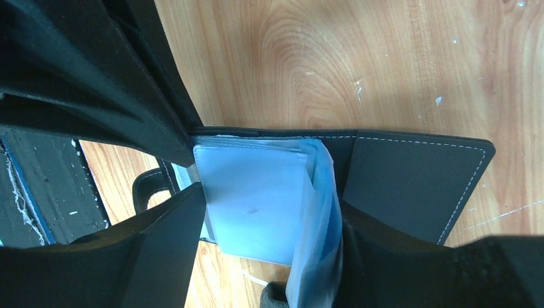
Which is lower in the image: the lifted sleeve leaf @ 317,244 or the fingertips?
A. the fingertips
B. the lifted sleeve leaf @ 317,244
B.
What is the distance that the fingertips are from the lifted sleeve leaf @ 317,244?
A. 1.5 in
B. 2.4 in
B.
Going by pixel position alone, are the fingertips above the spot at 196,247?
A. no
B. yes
B.
